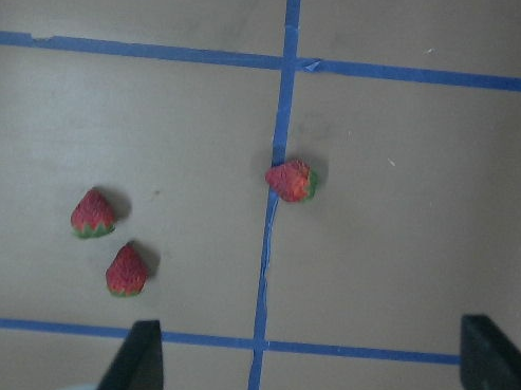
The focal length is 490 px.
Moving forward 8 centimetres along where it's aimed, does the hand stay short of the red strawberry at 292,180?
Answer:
Yes
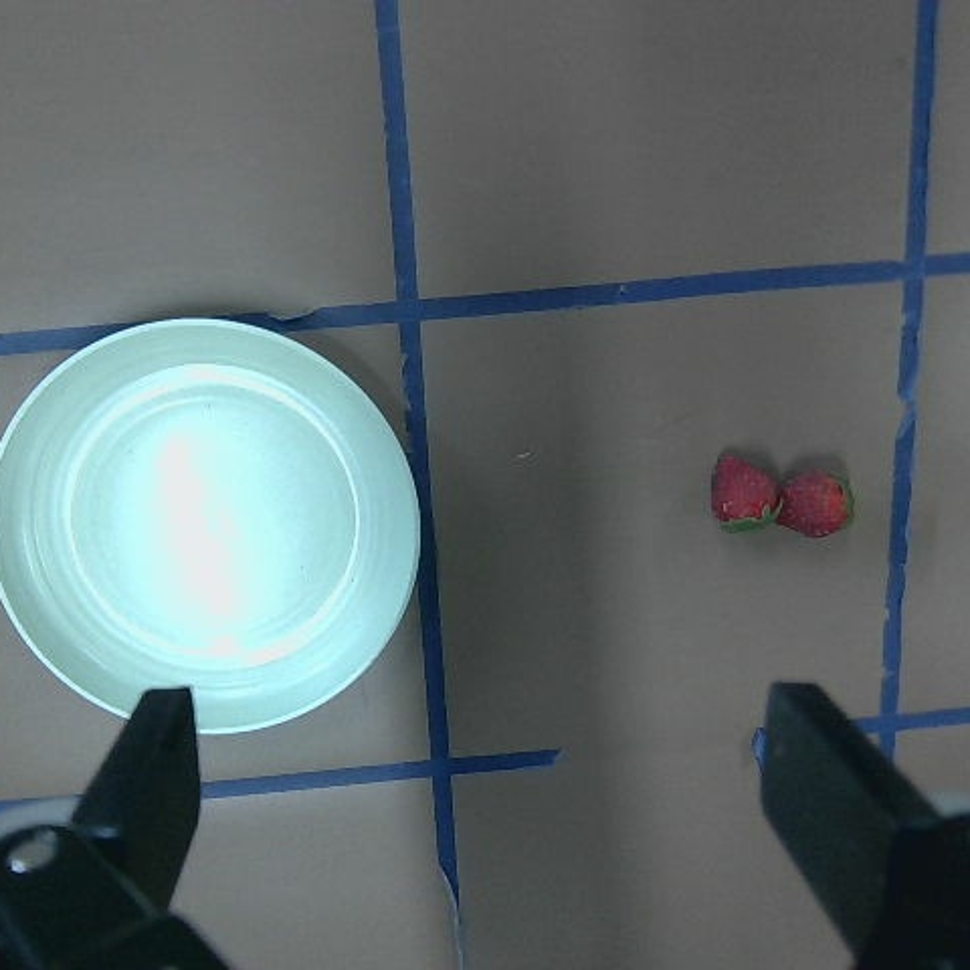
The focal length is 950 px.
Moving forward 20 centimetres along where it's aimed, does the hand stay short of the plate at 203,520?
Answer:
Yes
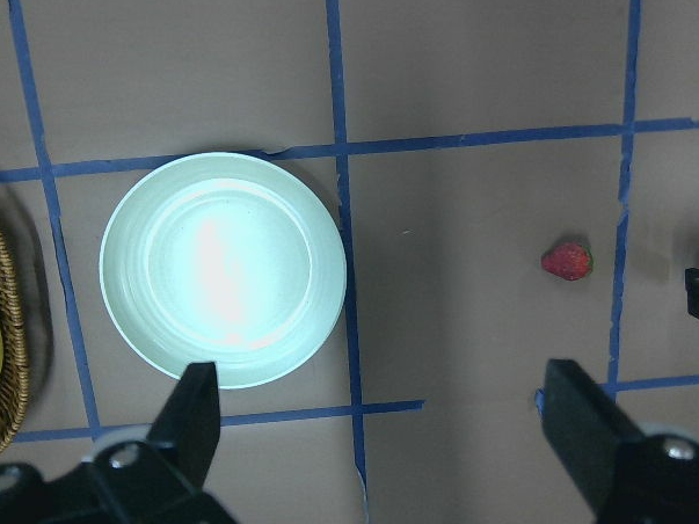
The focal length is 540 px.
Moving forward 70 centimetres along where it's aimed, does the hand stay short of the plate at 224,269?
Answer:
No
